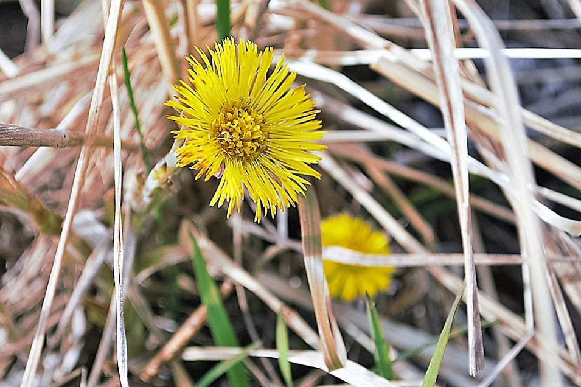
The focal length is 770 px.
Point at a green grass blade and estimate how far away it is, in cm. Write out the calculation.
Location: (135, 112)
Edges: (124, 47), (149, 170)
Apparent size = √((149 - 124)² + (170 - 47)²) = 126 px
Physical size ≈ 2.2 cm
Distance from the camera = focal length × physical size / apparent size = 770 × 2.2 / 126 = 13.4 cm
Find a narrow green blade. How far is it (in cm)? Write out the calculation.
Location: (379, 342)
Edges: (367, 295), (387, 380)
Apparent size = √((387 - 367)² + (380 - 295)²) = 87 px
Physical size ≈ 1.5 cm
Distance from the camera = focal length × physical size / apparent size = 770 × 1.5 / 87 = 13.3 cm
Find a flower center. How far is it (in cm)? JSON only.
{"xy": [240, 131], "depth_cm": 12.3}
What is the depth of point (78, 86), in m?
0.177
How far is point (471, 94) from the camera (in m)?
0.149
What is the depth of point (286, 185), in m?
0.119
